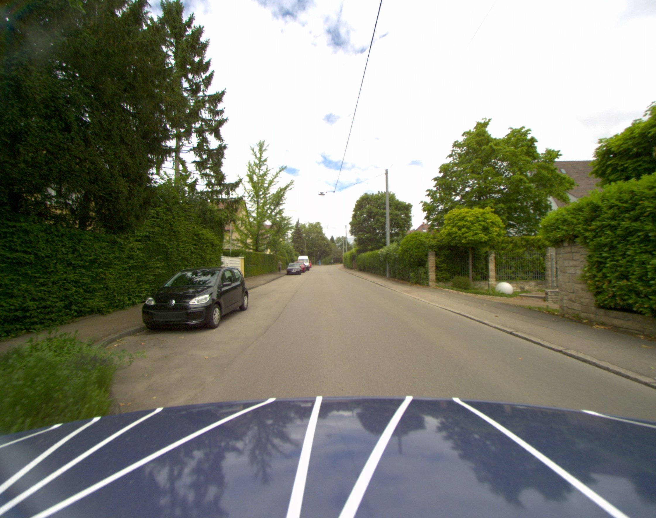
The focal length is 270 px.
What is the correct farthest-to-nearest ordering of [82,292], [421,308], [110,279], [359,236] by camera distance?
[359,236] → [421,308] → [110,279] → [82,292]

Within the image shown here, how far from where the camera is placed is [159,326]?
558 centimetres

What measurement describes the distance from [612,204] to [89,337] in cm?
1115

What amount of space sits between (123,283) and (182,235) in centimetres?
375

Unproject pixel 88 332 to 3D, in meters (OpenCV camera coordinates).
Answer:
(-5.57, 1.72, 5.98)

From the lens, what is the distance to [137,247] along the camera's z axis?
821 centimetres

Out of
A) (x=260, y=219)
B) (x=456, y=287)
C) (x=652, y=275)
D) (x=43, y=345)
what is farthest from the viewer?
(x=260, y=219)

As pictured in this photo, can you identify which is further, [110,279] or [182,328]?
[110,279]

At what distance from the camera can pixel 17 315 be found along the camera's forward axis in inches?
195

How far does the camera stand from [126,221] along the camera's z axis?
7436 mm

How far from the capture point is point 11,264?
16.0 ft

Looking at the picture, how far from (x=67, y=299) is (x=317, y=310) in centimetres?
654

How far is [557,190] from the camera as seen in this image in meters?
16.6

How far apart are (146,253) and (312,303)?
614cm

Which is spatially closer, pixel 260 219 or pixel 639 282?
pixel 639 282

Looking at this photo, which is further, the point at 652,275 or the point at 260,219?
the point at 260,219

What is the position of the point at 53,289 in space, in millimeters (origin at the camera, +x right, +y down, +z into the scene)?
(-6134, 694, 5730)

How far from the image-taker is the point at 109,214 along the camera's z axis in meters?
6.60

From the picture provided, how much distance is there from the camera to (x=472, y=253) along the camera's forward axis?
15.0 m

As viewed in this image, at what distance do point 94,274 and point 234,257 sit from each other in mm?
14532

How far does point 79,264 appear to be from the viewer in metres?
6.21

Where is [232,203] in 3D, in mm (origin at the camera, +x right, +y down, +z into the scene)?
(-5835, -3374, 16022)

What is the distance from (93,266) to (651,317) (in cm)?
1208
